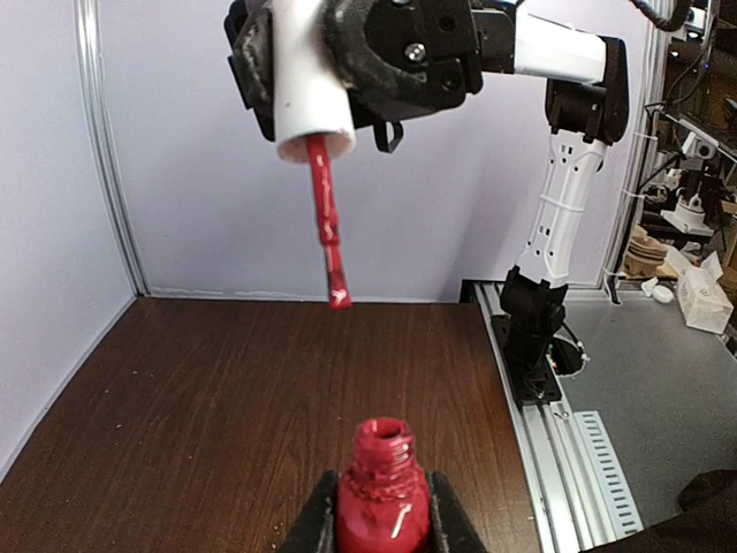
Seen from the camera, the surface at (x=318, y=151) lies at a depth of 7 cm.
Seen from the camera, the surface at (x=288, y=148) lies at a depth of 7 cm.
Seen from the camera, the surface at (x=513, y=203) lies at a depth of 67 cm.
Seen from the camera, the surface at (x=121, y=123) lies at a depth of 59 cm.
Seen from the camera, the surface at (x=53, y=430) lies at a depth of 42 cm.
